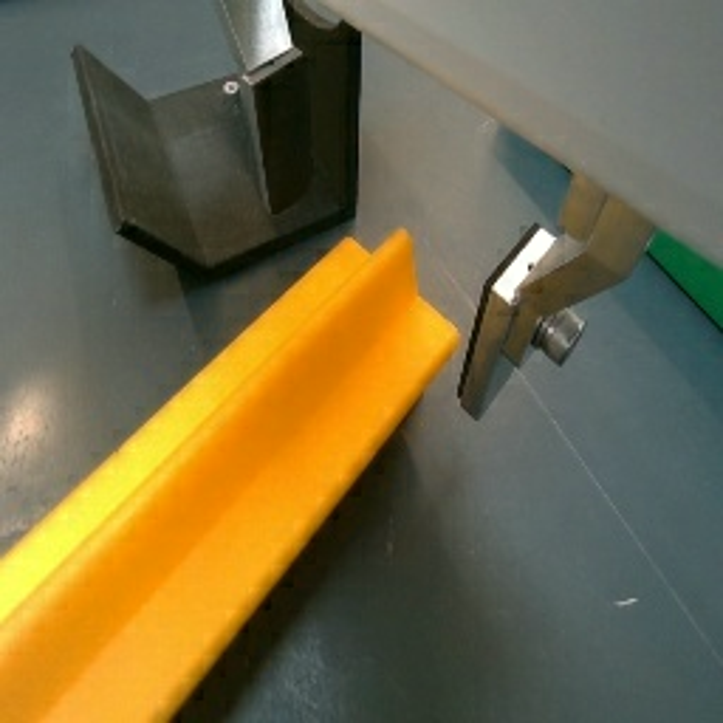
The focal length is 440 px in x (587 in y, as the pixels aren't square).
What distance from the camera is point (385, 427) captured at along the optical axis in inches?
5.12

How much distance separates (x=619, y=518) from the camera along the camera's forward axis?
0.505 ft

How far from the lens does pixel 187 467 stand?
10.5cm

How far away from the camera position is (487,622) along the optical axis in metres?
0.14

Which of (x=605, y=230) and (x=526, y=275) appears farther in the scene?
(x=526, y=275)

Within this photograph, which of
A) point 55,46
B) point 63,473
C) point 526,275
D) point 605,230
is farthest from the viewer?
point 55,46

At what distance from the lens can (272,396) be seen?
117 mm

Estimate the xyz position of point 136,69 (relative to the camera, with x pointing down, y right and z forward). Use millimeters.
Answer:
(-145, -143, 288)

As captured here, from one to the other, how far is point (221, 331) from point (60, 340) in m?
0.07

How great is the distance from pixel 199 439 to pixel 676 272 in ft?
0.71

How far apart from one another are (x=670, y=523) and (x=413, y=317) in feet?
0.35

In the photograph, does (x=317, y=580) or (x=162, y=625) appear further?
(x=317, y=580)

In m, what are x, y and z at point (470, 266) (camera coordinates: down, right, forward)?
(-0.034, 0.056, 0.210)

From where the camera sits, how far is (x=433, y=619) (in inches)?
5.43

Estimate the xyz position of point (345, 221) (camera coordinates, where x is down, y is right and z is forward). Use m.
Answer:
(-0.053, -0.004, 0.223)

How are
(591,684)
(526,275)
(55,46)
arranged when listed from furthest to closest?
(55,46) → (591,684) → (526,275)

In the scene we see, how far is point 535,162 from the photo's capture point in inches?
9.82

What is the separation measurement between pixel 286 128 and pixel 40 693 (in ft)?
0.43

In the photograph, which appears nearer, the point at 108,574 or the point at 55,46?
the point at 108,574

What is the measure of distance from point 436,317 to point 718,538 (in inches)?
4.49

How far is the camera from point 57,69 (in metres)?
0.29

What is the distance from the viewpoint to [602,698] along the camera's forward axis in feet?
0.42

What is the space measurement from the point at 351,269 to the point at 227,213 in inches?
3.52
